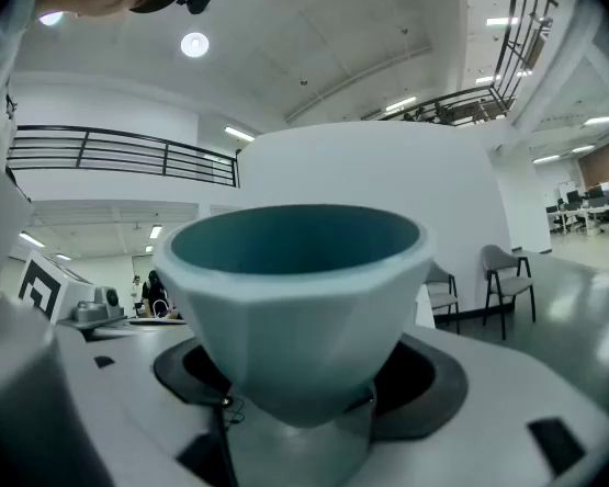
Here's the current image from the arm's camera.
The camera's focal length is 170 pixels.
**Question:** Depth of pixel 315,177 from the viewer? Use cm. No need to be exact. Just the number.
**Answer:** 235

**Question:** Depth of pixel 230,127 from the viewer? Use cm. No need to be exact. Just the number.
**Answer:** 446

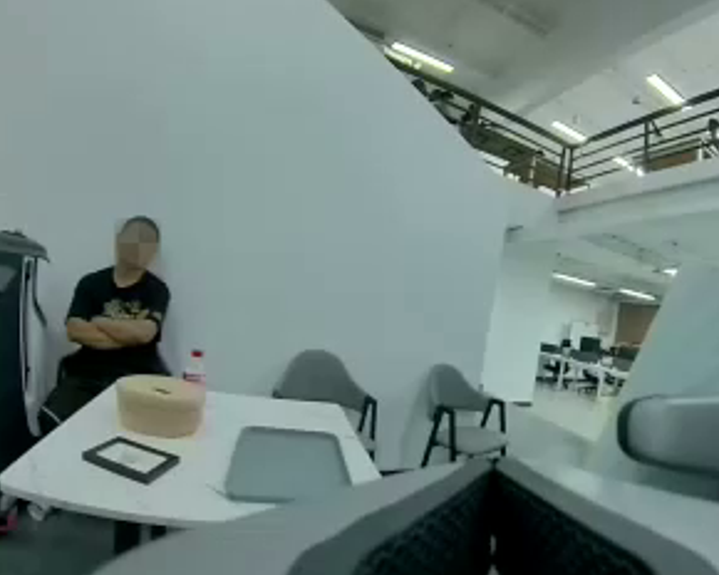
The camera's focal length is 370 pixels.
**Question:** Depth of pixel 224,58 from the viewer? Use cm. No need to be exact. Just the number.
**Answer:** 195

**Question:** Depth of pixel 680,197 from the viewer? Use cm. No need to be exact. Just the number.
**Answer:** 257

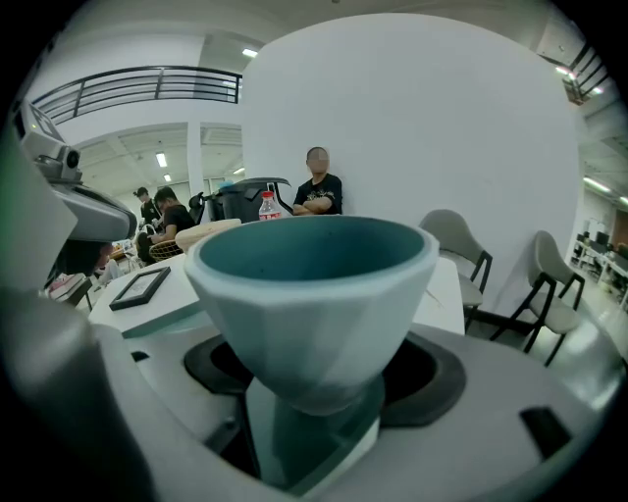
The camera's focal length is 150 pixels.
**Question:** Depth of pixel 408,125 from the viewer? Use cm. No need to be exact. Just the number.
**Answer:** 76

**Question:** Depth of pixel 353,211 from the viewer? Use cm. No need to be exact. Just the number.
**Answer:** 127

